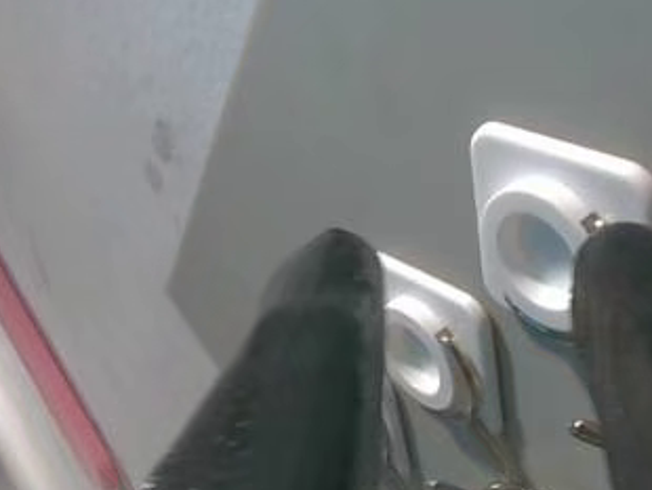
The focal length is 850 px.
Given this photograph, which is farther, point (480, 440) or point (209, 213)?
point (209, 213)

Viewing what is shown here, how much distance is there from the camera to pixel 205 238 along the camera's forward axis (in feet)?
0.984

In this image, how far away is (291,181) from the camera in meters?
0.222

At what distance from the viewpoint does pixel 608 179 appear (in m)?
0.124

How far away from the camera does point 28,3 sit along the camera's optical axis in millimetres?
369

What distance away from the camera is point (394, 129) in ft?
0.555

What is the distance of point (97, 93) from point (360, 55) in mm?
192

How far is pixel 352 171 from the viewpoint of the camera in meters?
0.192

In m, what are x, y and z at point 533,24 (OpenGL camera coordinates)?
(0.032, 0.034, -0.126)

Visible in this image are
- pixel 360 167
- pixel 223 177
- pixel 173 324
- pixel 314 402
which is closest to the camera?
pixel 314 402

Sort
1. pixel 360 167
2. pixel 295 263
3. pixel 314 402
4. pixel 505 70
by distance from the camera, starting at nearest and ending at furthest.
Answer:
1. pixel 314 402
2. pixel 295 263
3. pixel 505 70
4. pixel 360 167

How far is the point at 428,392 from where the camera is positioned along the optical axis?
19.5 cm

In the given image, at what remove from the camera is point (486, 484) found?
7.82 inches

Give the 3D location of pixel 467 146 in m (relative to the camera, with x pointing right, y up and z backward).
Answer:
(0.026, 0.018, -0.153)

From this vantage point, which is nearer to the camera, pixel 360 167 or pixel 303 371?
pixel 303 371

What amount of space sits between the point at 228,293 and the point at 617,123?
199mm

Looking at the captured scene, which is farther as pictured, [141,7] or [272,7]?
[141,7]

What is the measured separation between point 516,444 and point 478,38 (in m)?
0.089

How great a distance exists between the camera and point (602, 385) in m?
0.092

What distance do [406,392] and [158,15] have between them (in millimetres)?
134

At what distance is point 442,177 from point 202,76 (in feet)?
0.349

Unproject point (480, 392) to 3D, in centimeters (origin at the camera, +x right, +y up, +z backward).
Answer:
(3.4, -3.2, -18.4)
